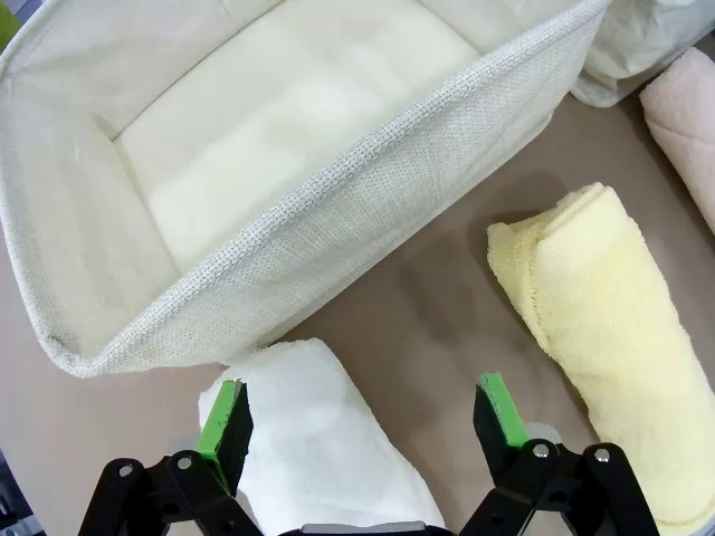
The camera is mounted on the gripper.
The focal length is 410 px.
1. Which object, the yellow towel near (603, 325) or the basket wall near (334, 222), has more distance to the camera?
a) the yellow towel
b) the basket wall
a
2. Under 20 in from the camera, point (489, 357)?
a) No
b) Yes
b
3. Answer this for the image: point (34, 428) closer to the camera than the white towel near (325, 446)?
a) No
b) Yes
a
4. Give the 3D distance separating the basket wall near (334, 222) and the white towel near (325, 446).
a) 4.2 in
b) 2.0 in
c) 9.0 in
a
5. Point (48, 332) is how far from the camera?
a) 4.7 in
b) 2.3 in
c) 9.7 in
a
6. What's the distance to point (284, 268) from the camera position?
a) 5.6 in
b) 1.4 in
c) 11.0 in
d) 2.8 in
a
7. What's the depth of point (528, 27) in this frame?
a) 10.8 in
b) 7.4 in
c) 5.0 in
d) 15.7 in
b
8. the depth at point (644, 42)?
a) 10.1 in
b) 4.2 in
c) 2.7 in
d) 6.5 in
d
